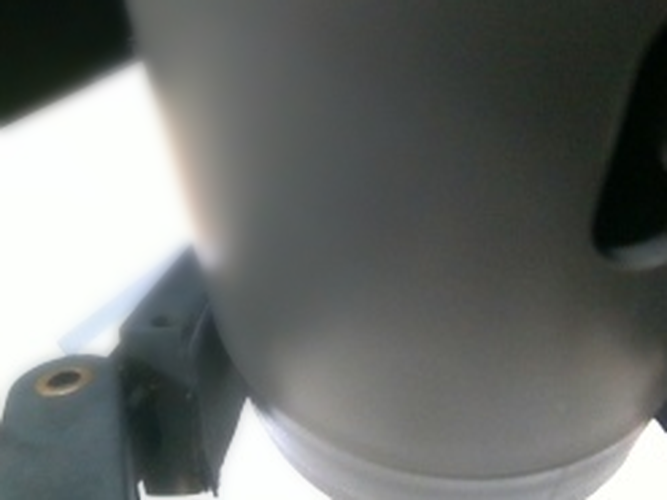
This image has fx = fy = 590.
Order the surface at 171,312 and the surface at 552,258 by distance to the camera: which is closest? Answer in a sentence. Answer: Of the surface at 171,312 and the surface at 552,258, the one in front from the camera's view is the surface at 552,258.
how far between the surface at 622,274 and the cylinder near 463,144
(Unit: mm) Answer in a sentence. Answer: The cylinder near 463,144 lies at a distance from the surface at 622,274 of about 20 millimetres.
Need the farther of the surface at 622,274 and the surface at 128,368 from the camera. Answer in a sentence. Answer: Between the surface at 622,274 and the surface at 128,368, the greater distance from the camera belongs to the surface at 128,368.
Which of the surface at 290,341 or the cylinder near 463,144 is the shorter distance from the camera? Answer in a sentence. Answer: Comparing the surface at 290,341 with the cylinder near 463,144, the nearer to the camera is the cylinder near 463,144.
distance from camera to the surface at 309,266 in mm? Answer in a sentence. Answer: In camera coordinates, the surface at 309,266 has a depth of 50 millimetres.
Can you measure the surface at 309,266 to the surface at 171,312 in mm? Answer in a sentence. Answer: A straight line from the surface at 309,266 to the surface at 171,312 would be 36 millimetres long.
